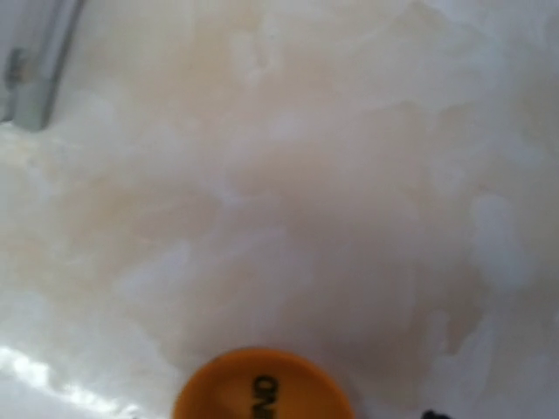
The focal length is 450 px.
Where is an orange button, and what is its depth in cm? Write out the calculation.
Position in the image: (255, 383)
Endpoints: (188, 383), (334, 383)
Span in pixels = 334 - 188 = 146 px
Real span ≈ 3.7 cm
Distance from the camera = focal length × real span / span in pixels = 450 × 3.7 / 146 = 11.4 cm
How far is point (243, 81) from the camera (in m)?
0.113
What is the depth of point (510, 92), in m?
0.107
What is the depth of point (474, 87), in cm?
10.8
